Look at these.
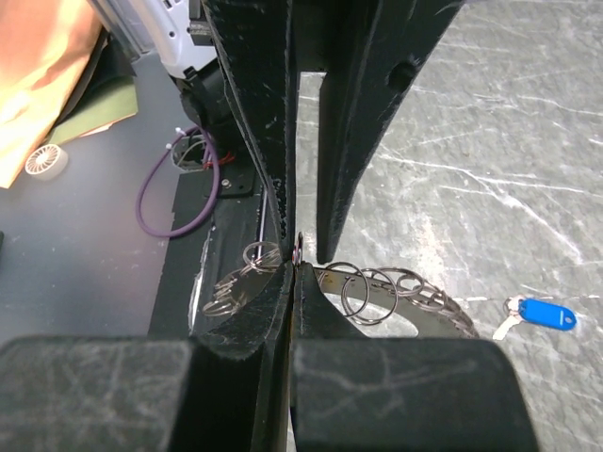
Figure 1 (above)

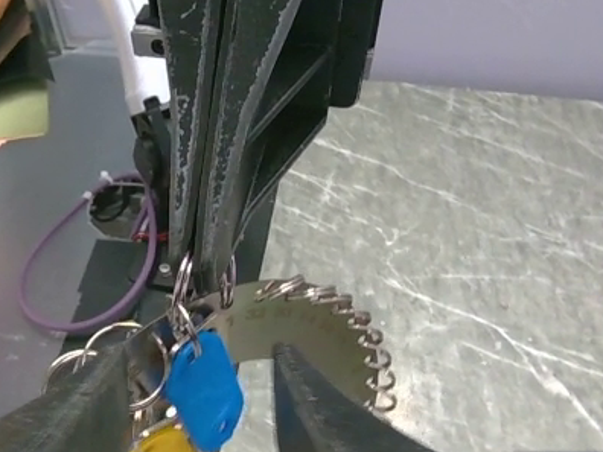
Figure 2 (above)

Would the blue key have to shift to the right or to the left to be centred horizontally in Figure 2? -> right
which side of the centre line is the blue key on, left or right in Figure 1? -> right
